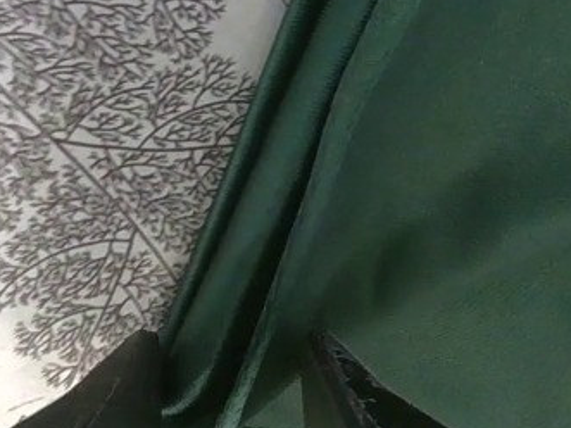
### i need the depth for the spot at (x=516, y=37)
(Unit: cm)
13.4 centimeters from the camera.

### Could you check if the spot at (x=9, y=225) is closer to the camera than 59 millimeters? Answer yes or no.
No.

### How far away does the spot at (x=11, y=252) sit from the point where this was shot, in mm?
Maybe 136 millimeters.

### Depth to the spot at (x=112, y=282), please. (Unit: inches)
The camera is 5.7 inches from the spot at (x=112, y=282).

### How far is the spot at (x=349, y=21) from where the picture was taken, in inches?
It's roughly 4.8 inches from the lens.

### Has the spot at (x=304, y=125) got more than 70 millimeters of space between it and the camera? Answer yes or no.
Yes.

